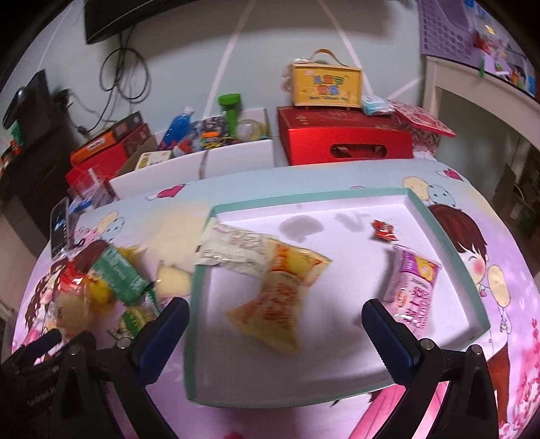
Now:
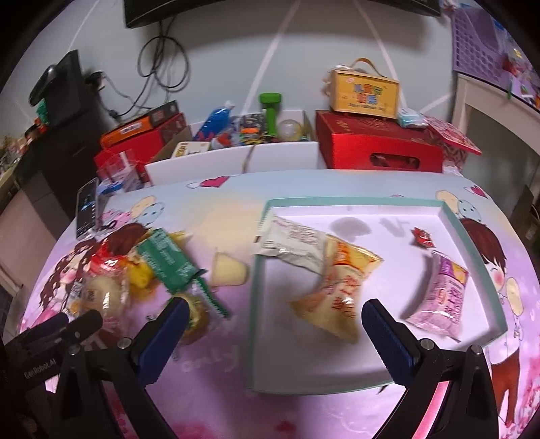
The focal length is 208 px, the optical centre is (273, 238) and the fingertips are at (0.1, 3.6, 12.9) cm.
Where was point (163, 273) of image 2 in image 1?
[116, 288]
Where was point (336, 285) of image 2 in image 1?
[268, 294]
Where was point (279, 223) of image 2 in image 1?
[219, 229]
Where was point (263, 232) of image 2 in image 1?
[204, 241]
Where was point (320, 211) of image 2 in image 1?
[267, 213]
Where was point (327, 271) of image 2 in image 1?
[263, 278]
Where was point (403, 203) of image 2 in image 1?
[362, 195]
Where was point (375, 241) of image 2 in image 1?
[326, 240]
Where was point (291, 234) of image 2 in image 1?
[231, 241]
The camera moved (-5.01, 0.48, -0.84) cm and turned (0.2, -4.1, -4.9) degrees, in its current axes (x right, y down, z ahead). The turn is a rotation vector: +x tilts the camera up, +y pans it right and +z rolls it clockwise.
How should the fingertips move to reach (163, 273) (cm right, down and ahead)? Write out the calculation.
In image 1: (116, 288)
Lens distortion: too large to triangulate
Depth ≈ 20.8 cm
Right of the camera ≈ -12.3 cm
Down from the camera ≈ 3.9 cm
From the fingertips = (right, down, depth) - fingertips = (-12.3, 3.9, 20.8) - (0.1, 3.6, 12.9) = (-12.4, 0.3, 7.9) cm
Between the fingers? no
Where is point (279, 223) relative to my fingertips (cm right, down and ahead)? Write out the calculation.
In image 1: (219, 229)
Lens distortion: small
Corrected for the turn = (219, 229) rotated by (-0.2, 4.1, 4.9) degrees = (236, 226)
Parallax in x = 236 - 279 = -43 px
Pixels from centre = 236 - 273 = -37 px
Depth = (focal length * move right - pixels from centre * move ahead) / parallax = (208 * (-5.01) - (-37) * (-0.84)) / (-43) = (-1042.08 - 31.08) / (-43) = -1073.16 / (-43) = 25.0 cm
Right of the camera = (x - centre x) * depth / focal length = (279 - 273) * 25.0 / 208 = 0.7 cm
Down from the camera = (y - centre y) * depth / focal length = (223 - 238) * 25.0 / 208 = -1.8 cm
From the fingertips = (right, down, depth) - fingertips = (0.7, -1.8, 25.0) - (0.1, 3.6, 12.9) = (0.6, -5.4, 12.1) cm
Between the fingers? no
